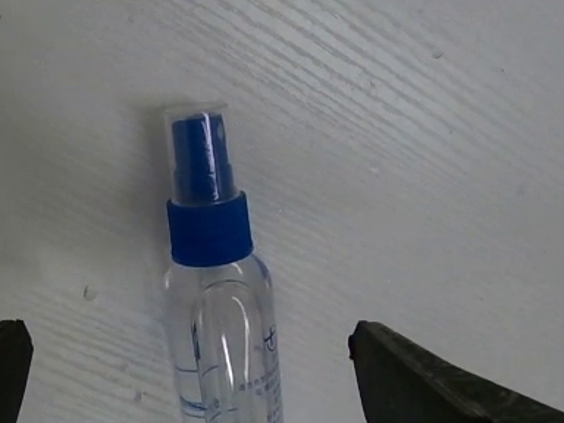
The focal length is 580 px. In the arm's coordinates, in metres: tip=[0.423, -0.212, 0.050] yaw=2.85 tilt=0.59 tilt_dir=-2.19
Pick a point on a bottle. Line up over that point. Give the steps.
Bottle: pixel (219, 291)
Spot straight below the gripper: (181, 310)
Offset right in the image ≈ 0.010 m
Offset up in the image ≈ 0.007 m
Image right, in the arm's axes = (cos(yaw), sin(yaw)) = (cos(2.85), sin(2.85)) = (-0.958, 0.287)
Image up, in the arm's axes = (-sin(yaw), cos(yaw)) = (-0.287, -0.958)
Move = offset right × image right + offset up × image up = 0.010 × (-0.958, 0.287) + 0.007 × (-0.287, -0.958) = (-0.012, -0.004) m
Goal = tip + move = (0.423, -0.212) + (-0.012, -0.004) = (0.411, -0.216) m
Distance to move = √((-0.012)² + (-0.004)²) = 0.013 m
Lined up before the move (within 0.02 m)? 0.013 < 0.02, so yes
